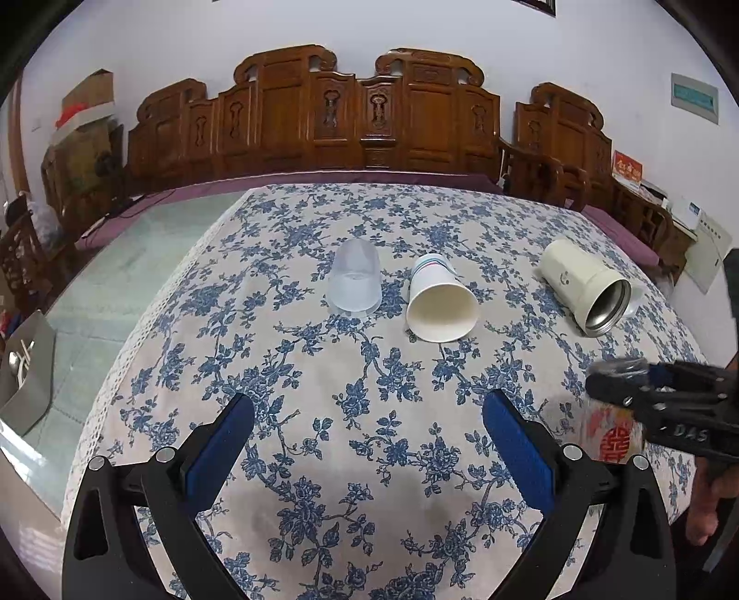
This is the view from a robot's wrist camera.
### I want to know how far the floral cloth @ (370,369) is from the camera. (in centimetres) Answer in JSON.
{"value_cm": 25.7}

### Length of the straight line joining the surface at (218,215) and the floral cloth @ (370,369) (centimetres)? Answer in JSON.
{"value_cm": 50.8}

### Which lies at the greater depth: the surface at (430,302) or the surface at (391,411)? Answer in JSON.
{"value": "surface at (430,302)"}

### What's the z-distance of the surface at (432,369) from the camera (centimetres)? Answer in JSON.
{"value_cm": 25.8}

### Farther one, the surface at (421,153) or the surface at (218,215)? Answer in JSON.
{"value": "surface at (421,153)"}

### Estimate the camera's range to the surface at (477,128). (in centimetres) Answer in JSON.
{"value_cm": 107.2}

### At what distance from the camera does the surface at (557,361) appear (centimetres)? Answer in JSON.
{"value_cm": 26.2}

